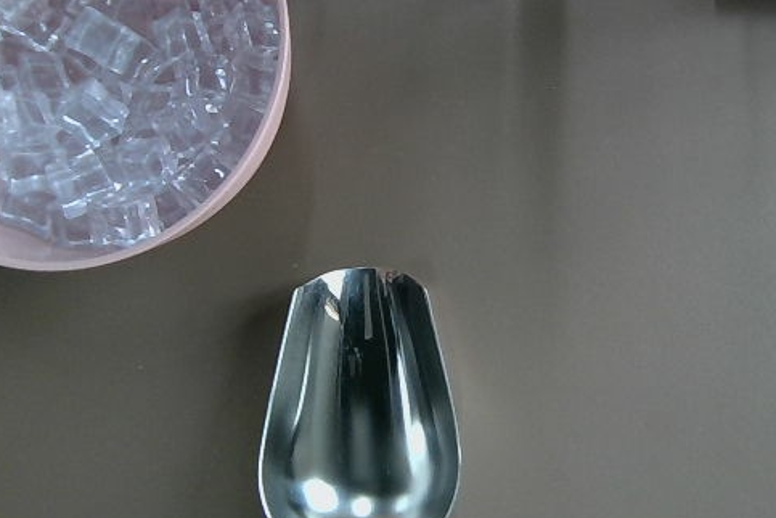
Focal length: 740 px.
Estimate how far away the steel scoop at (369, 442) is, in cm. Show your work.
Actual span: about 9.7 cm
Edges: (262, 434), (461, 450)
Span in the image = sqrt((461 - 262)^2 + (450 - 434)^2) = 200 px
Depth = focal length * actual span / span in the image = 740 * 9.7 / 200 = 35.9 cm
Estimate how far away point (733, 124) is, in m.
0.405
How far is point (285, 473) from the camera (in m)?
0.359
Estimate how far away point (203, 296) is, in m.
0.404
